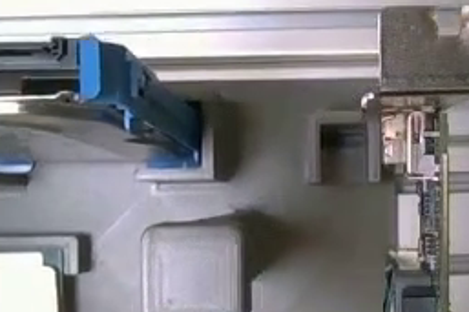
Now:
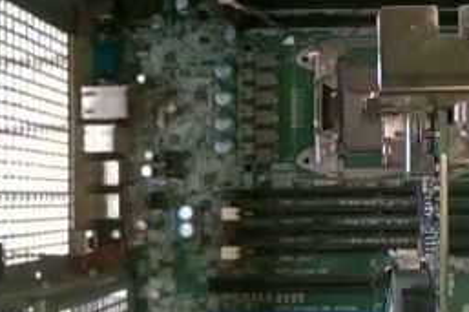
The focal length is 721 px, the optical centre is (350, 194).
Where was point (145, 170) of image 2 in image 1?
out of view
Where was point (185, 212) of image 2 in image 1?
out of view
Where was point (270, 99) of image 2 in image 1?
out of view
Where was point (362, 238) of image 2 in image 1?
out of view
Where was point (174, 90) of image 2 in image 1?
out of view
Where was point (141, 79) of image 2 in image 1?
out of view
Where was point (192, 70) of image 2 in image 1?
out of view
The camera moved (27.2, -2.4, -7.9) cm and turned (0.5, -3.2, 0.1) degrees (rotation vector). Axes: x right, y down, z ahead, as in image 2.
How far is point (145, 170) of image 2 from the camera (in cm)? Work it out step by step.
Match in image 1: out of view, so can't triangulate
Estimated depth ≈ 39.2 cm
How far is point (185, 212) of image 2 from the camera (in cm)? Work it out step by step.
Match in image 1: out of view, so can't triangulate
Estimated depth ≈ 38.9 cm
